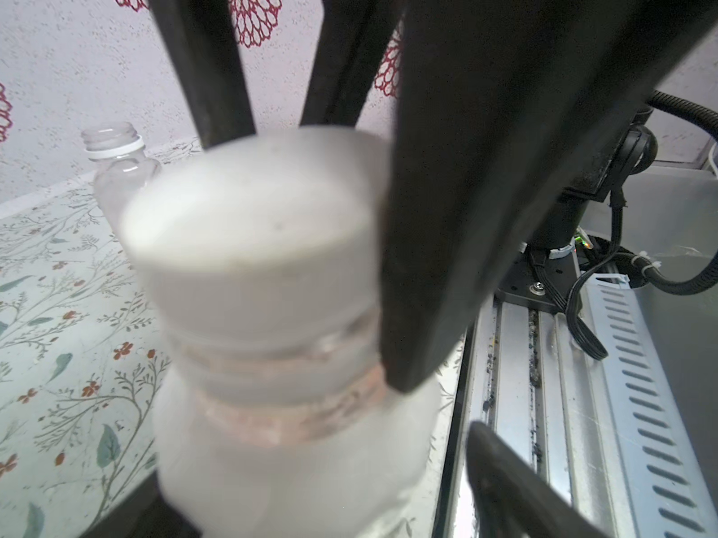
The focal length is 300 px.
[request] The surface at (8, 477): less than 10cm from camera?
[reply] No
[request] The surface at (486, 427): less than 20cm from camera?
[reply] Yes
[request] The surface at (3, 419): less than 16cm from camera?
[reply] No
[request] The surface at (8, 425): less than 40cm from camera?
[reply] Yes
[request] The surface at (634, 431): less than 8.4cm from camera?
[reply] No
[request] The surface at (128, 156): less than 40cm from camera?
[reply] Yes
